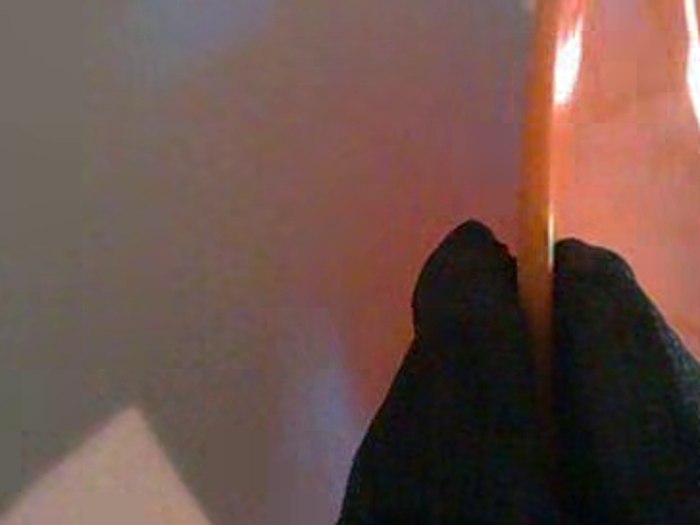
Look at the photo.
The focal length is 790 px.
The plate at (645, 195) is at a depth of seventeen centimetres.
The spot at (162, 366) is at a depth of eleven centimetres.
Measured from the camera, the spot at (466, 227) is nine centimetres away.
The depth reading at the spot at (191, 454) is eleven centimetres.
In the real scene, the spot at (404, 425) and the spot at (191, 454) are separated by five centimetres, point to point.
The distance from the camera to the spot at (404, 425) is seven centimetres.
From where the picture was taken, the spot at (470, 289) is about eight centimetres away.
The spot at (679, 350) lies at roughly seven centimetres from the camera.
